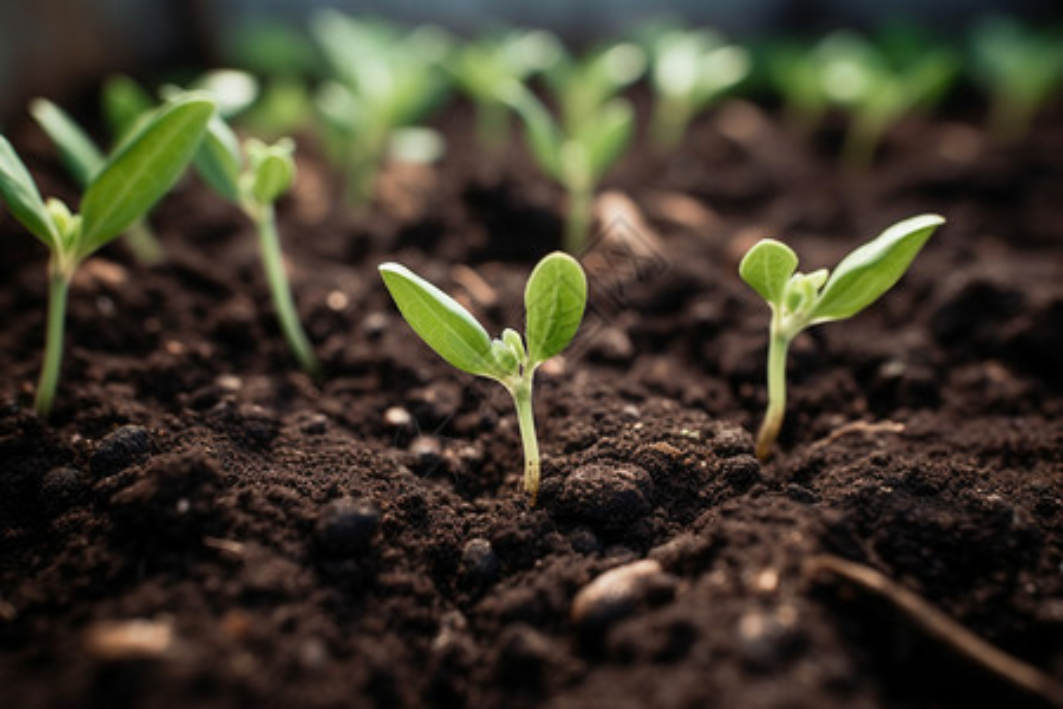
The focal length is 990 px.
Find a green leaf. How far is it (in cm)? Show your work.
Location: (142, 171)
Edges: (79, 254), (206, 100)
Span in the image = √((206 − 79)² + (254 − 100)²) = 200 px
True span ≈ 3.3 cm
Depth = focal length × true span / span in the image = 990 × 3.3 / 200 = 16.3 cm
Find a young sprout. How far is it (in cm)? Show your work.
Location: (256, 202)
Edges: (218, 116), (315, 376)
Span in the image = √((315 − 218)² + (376 − 116)²) = 278 px
True span ≈ 5.1 cm
Depth = focal length × true span / span in the image = 990 × 5.1 / 278 = 18.2 cm
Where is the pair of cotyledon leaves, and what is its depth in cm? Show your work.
Location: (844, 275)
Edges: (757, 291), (943, 220)
Span in the image = √((943 − 757)² + (291 − 220)²) = 199 px
True span ≈ 3.2 cm
Depth = focal length × true span / span in the image = 990 × 3.2 / 199 = 15.9 cm
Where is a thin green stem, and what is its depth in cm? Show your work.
Location: (284, 291)
Edges: (258, 209), (310, 374)
Span in the image = √((310 − 258)² + (374 − 209)²) = 173 px
True span ≈ 3.3 cm
Depth = focal length × true span / span in the image = 990 × 3.3 / 173 = 18.9 cm
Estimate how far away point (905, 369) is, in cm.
19.7
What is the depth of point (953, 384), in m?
0.20
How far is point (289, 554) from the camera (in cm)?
14.7
